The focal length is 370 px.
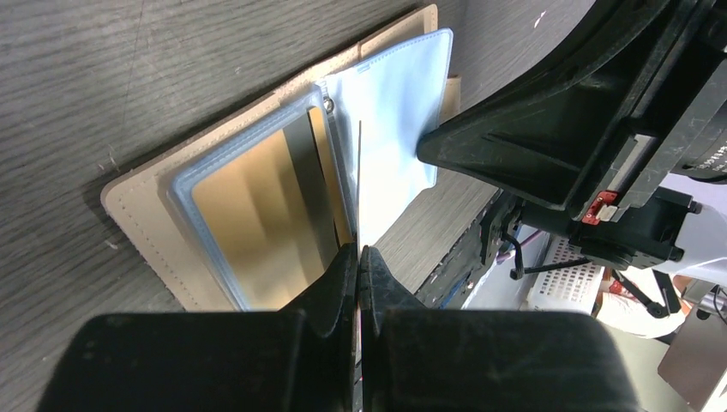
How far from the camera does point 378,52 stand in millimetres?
152

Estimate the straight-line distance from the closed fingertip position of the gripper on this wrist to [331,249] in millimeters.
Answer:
19

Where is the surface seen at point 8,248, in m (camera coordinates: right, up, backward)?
(-0.080, -0.009, -0.083)

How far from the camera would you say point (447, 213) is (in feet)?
0.96

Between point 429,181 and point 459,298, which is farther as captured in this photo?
point 459,298

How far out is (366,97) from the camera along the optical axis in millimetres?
154

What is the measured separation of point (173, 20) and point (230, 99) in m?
0.03

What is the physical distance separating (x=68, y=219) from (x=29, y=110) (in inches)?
1.04

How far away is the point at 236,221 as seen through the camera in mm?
118

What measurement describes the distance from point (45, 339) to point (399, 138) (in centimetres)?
15.1

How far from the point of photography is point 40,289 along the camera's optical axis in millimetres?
90

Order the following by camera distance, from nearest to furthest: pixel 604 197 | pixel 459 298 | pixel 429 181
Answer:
1. pixel 604 197
2. pixel 429 181
3. pixel 459 298

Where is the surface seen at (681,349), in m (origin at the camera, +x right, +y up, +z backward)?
(0.806, -0.362, -0.930)

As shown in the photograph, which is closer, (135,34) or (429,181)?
(135,34)

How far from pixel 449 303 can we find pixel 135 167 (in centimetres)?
32.1

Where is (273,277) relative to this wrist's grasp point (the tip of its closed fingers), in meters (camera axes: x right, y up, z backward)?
(-0.031, -0.009, 0.008)

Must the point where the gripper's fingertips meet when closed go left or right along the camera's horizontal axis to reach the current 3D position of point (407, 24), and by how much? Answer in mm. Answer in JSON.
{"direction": "right", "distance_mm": 23}

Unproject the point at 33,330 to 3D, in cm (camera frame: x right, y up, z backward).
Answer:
(-8.3, -3.1, -9.2)

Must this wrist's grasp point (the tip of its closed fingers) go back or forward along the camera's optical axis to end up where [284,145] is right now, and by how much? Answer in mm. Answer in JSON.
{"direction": "back", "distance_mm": 26}

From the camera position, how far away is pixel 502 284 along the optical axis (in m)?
0.56

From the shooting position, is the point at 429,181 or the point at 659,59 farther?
the point at 429,181

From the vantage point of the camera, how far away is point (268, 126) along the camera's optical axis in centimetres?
11.7

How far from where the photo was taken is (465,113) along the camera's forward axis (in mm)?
191

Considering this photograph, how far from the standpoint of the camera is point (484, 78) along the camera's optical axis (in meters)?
0.26

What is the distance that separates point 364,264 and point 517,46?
0.26m

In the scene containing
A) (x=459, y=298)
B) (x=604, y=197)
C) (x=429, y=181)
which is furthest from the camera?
(x=459, y=298)

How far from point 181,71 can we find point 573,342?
10.7 cm
